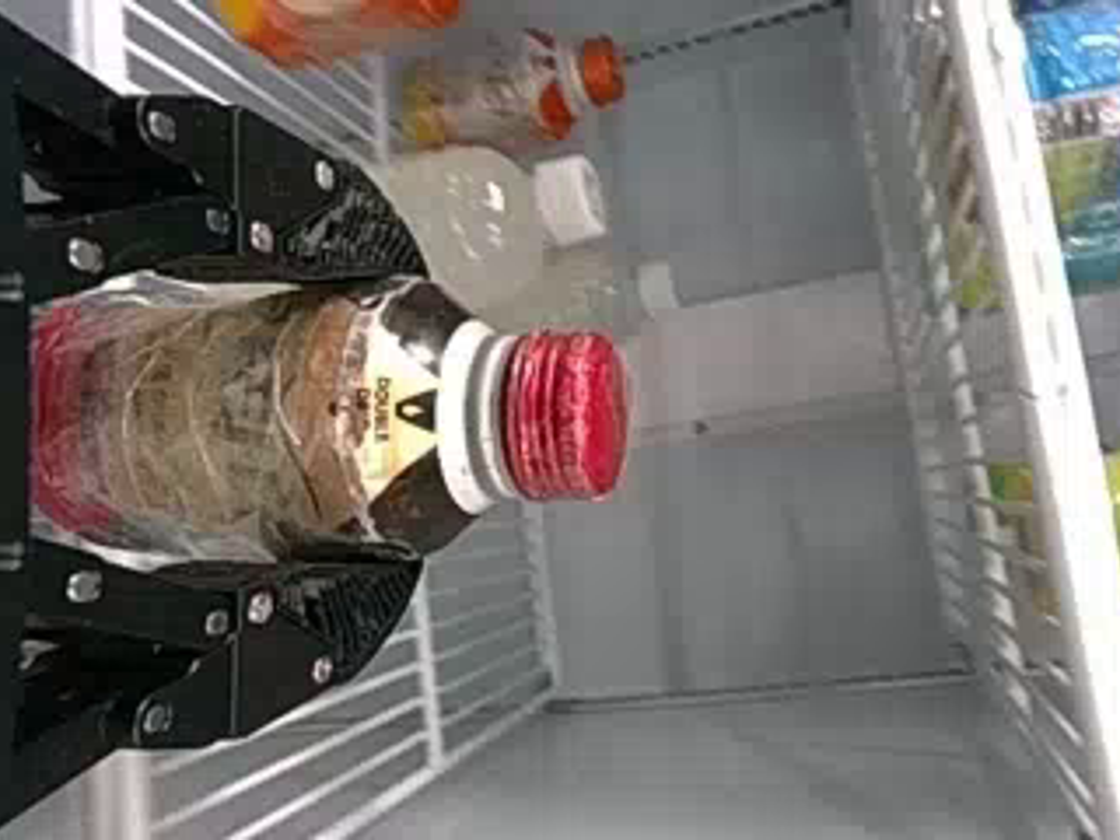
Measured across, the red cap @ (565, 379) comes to 1.0 in.
